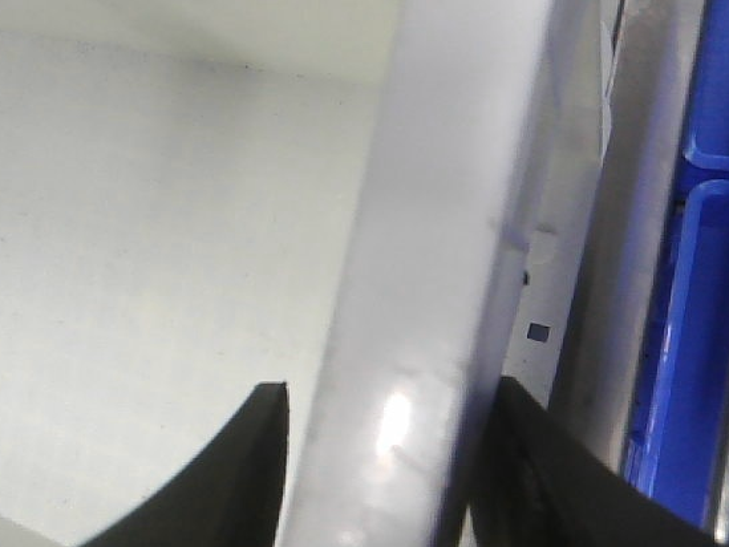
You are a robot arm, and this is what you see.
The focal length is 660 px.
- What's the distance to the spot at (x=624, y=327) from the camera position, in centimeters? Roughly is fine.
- Roughly 28 centimeters.
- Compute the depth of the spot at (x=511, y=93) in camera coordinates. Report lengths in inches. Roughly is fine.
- Roughly 3 inches.
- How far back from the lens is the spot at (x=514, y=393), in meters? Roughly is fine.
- Roughly 0.11 meters.
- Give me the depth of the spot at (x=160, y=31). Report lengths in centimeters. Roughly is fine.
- Roughly 29 centimeters.
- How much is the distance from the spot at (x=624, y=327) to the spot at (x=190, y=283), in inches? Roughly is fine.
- Roughly 8 inches.
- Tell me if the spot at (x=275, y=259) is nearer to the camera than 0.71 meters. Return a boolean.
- True
